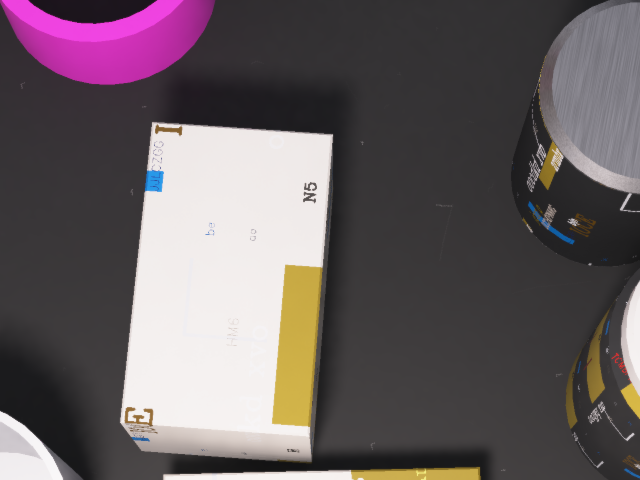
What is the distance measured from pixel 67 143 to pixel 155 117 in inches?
1.50

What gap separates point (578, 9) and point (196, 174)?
19.5cm

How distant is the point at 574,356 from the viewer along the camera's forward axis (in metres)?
0.69

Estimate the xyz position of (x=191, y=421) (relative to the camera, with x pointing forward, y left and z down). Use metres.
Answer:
(0.610, 0.046, 0.064)

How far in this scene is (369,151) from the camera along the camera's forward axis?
712 millimetres

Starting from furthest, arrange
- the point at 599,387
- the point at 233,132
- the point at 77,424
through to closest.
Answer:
the point at 77,424, the point at 233,132, the point at 599,387

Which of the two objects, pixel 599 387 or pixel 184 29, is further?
pixel 184 29

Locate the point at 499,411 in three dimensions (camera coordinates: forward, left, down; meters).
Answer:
(0.683, -0.071, 0.068)

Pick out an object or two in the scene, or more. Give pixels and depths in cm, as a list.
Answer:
- box [230, 293]: 62.2 cm

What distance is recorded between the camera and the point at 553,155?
61.0 cm

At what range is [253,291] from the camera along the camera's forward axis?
2.042 ft

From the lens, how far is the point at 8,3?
0.68m

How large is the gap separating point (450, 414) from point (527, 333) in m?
0.04

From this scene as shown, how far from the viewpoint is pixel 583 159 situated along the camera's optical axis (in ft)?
1.95

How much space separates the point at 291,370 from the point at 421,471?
0.07m

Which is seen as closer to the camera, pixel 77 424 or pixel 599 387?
pixel 599 387

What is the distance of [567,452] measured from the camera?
67.8cm

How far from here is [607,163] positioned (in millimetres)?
594
